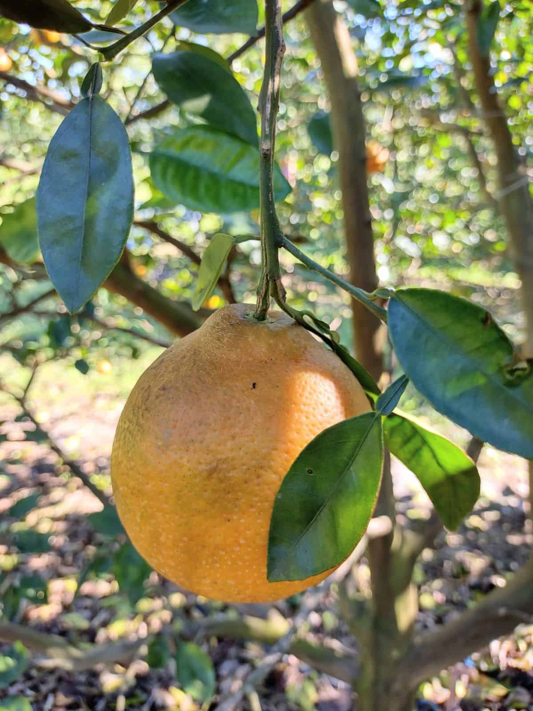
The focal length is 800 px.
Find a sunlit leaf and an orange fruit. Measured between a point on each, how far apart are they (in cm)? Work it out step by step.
Sunlit leaf: at (325, 499), depth ≈ 24.9 cm
Orange fruit: at (224, 446), depth ≈ 26.1 cm
Difference in the image plane ≈ 3.5 cm
Depth difference = 26.1 − 24.9 = 1.2 cm
Total distance = √(difference in the image plane² + depth difference²) = √(3.5² + 1.2²) = 3.7 cm
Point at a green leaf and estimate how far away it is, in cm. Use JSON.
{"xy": [84, 201], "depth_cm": 23.5}
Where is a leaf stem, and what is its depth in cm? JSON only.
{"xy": [335, 279], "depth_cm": 24.9}
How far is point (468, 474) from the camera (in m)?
0.276
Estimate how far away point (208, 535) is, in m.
0.265
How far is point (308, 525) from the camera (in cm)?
24.8
